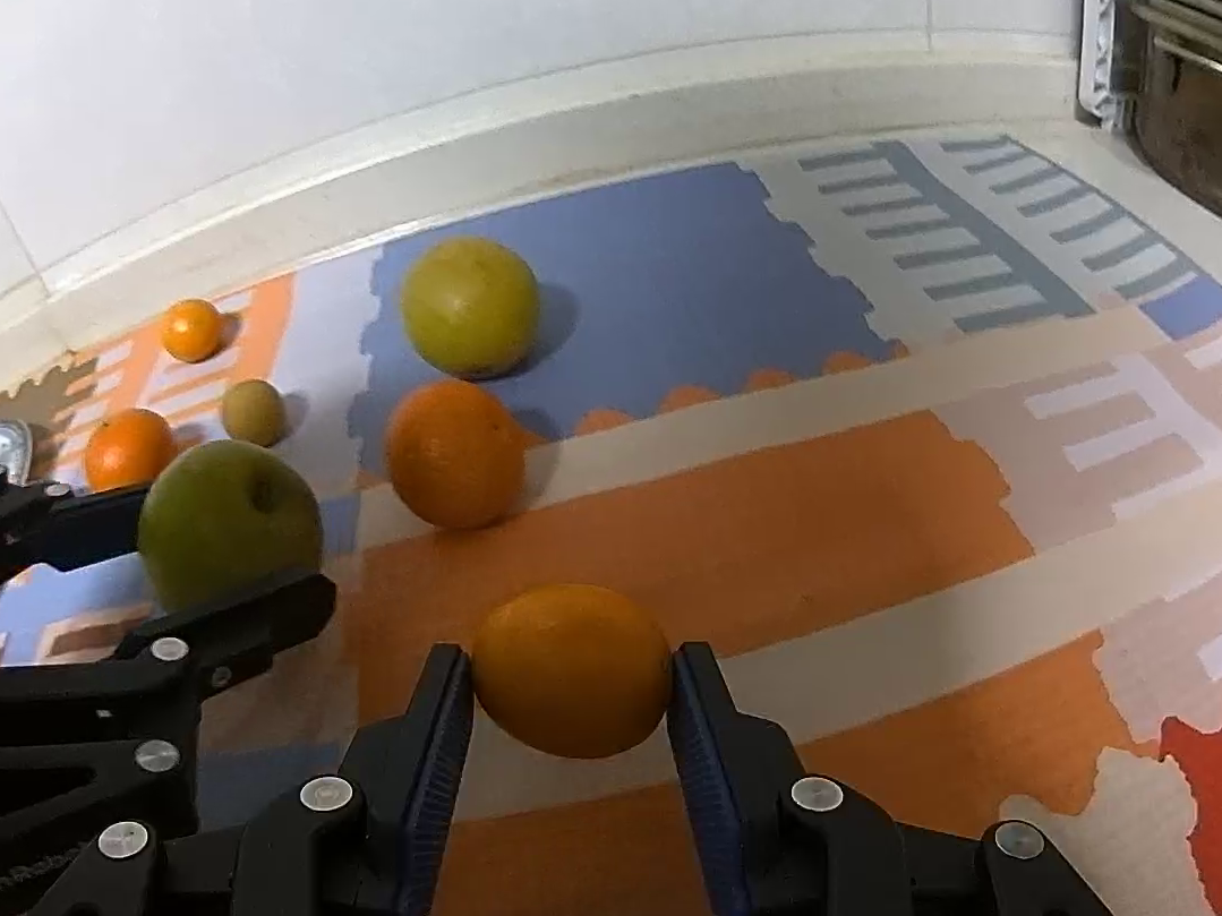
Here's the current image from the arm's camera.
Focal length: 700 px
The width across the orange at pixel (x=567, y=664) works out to 31 mm.
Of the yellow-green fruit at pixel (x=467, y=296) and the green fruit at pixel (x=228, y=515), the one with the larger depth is the yellow-green fruit.
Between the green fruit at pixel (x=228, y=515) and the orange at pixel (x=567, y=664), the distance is 90 mm.
